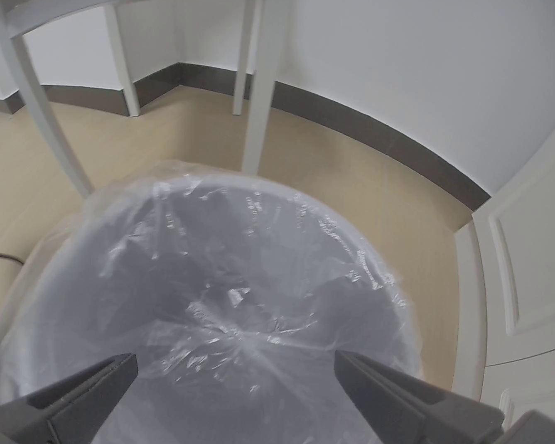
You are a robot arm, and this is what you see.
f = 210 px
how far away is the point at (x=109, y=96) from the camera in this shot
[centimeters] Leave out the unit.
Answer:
50.7
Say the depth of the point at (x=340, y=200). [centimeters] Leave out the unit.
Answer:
52.4
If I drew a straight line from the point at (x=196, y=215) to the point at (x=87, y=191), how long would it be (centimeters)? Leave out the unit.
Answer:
37.3
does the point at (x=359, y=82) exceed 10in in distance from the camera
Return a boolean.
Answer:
True
